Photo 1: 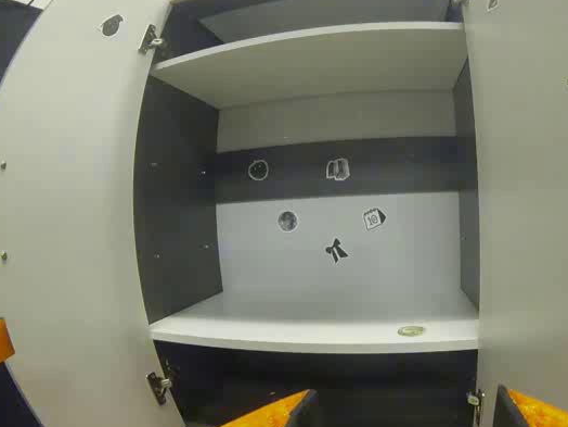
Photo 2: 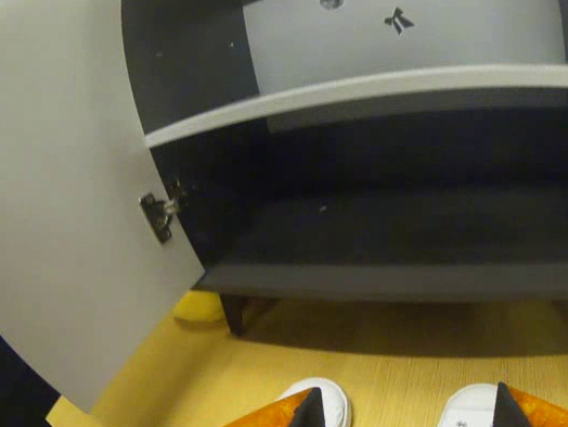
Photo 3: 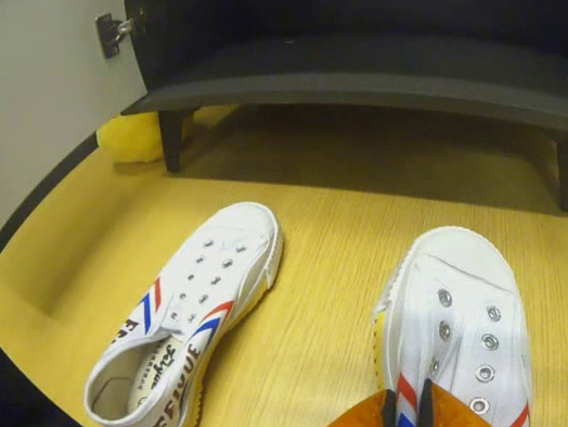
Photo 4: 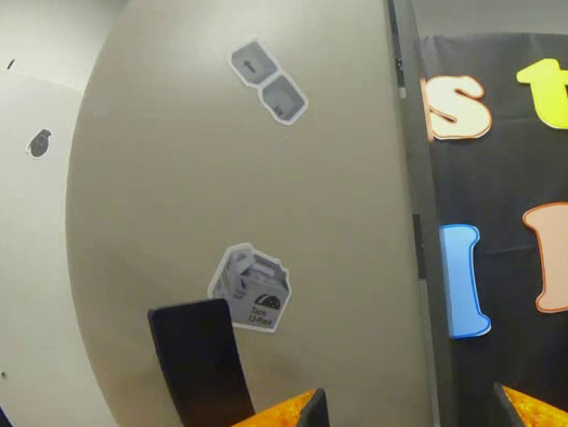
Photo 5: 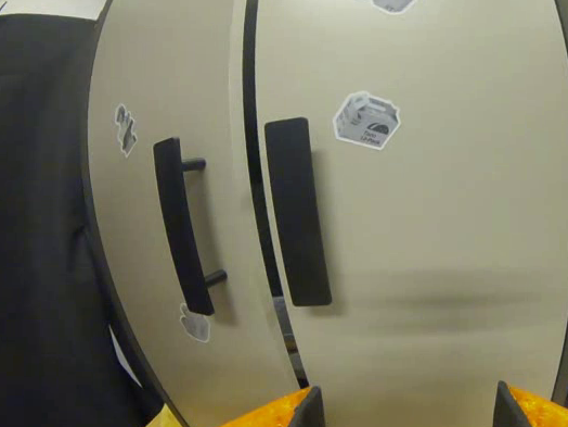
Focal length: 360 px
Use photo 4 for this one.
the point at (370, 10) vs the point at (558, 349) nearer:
the point at (370, 10)
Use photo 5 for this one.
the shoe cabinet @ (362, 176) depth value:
22.3 centimetres
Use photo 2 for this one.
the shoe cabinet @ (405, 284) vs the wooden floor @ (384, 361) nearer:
the shoe cabinet
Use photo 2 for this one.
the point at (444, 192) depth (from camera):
42.8 centimetres
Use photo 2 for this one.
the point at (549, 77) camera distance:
15.2 centimetres
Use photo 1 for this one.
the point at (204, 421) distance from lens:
46.1 centimetres
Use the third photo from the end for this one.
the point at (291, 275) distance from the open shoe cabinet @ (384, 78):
19.2 centimetres
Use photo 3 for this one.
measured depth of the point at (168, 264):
25.9 centimetres
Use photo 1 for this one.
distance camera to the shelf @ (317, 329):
42.2 centimetres
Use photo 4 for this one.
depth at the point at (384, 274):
21.9 centimetres
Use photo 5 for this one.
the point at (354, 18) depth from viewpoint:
20.6 centimetres
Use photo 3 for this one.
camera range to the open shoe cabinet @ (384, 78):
24.9 centimetres
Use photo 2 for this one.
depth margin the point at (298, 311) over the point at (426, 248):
14.7 centimetres
